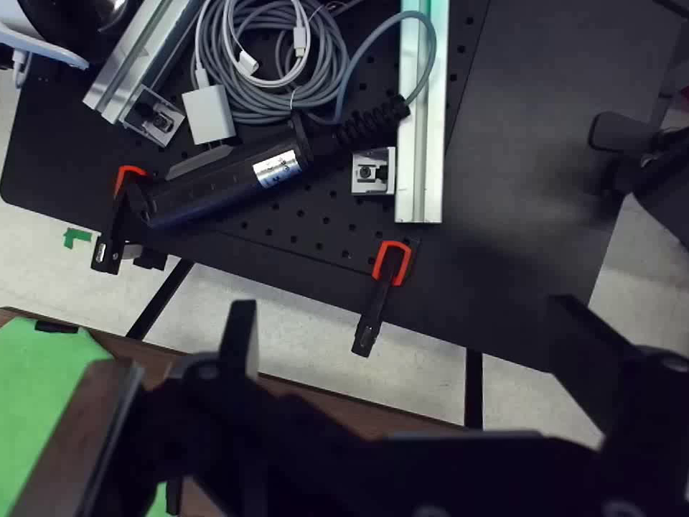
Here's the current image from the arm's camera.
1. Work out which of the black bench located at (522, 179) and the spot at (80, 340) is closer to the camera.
the black bench located at (522, 179)
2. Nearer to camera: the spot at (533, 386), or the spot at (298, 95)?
the spot at (298, 95)
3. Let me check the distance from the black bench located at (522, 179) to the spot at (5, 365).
23.4 inches
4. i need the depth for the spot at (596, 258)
17.5 inches
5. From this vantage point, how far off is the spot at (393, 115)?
16.8 inches
